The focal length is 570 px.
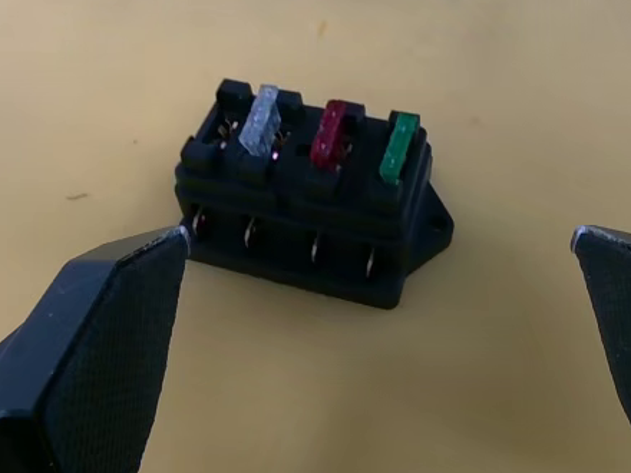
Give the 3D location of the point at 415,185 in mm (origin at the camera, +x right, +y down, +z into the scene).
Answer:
(25, -13, 140)

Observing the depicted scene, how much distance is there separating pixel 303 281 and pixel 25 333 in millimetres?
86

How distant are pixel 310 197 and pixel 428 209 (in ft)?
0.123

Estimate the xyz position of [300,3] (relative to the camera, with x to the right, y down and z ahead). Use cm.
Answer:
(-0.6, -9.8, 23.1)

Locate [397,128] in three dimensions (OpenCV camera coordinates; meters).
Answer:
(0.020, -0.026, 0.133)

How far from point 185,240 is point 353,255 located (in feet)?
0.171

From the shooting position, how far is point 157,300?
0.087 m

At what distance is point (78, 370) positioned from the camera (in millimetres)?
63

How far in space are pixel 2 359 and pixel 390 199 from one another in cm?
8.6

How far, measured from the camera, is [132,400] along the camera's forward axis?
0.251 feet

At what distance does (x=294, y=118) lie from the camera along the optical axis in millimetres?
148

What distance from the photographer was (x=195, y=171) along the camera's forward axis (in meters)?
0.141

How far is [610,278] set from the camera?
0.090 meters

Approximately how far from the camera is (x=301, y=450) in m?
0.126

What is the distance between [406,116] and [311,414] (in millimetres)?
74

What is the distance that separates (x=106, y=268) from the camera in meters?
0.074

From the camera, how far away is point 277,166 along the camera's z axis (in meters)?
0.140

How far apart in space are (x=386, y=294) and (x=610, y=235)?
2.41 inches
